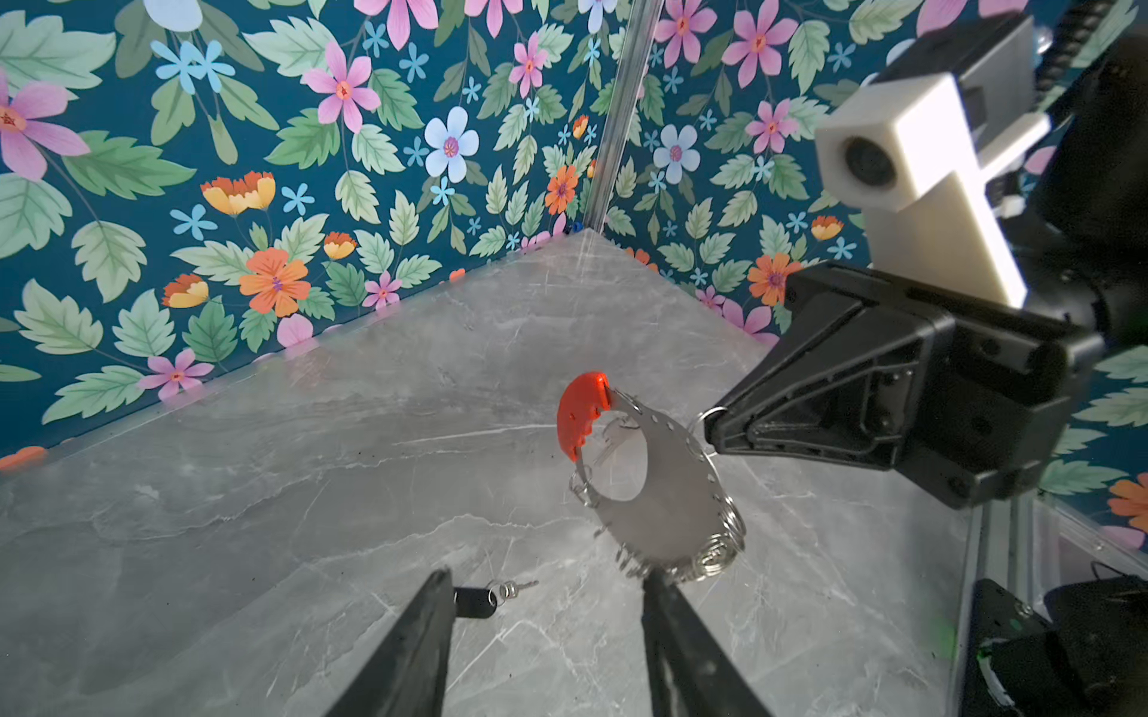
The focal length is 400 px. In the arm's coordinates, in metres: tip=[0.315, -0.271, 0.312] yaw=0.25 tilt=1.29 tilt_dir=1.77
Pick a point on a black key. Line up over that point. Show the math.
Black key: pixel (474, 603)
Going straight down, the gripper lands: below the picture
Offset right in the picture ~ -0.020 m
Offset up in the picture ~ 0.089 m
Picture right, in the arm's axes = (cos(yaw), sin(yaw)) = (cos(0.25), sin(0.25)) = (0.969, 0.247)
Picture up, in the arm's axes = (-sin(yaw), cos(yaw)) = (-0.247, 0.969)
Move = offset right * picture right + offset up * picture up = -0.020 * (0.969, 0.247) + 0.089 * (-0.247, 0.969) = (-0.041, 0.081) m
New position = tip + move = (0.315, -0.271) + (-0.041, 0.081) = (0.274, -0.190) m
Length of the move = sqrt((-0.041)**2 + 0.081**2) = 0.091 m
Already lined up (within 0.02 m)? 0.091 >= 0.02, so no
